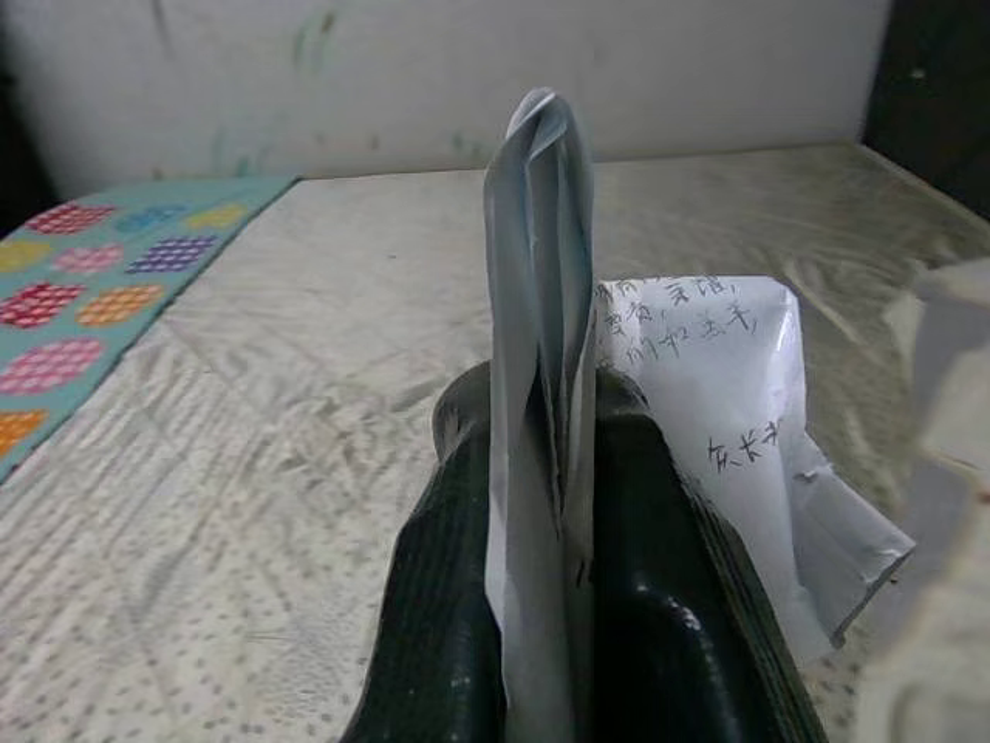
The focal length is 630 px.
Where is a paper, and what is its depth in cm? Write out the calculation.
Position in the image: (696, 403)
Edge pixels: (666, 278), (871, 596)
Span in the image = √((871 − 666)² + (596 − 278)²) = 378 px
True span ≈ 6.5 cm
Depth = focal length × true span ÷ span in the image = 630 × 6.5 ÷ 378 = 10.8 cm
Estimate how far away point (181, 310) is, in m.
0.945
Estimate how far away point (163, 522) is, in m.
0.588
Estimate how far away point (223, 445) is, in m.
0.675
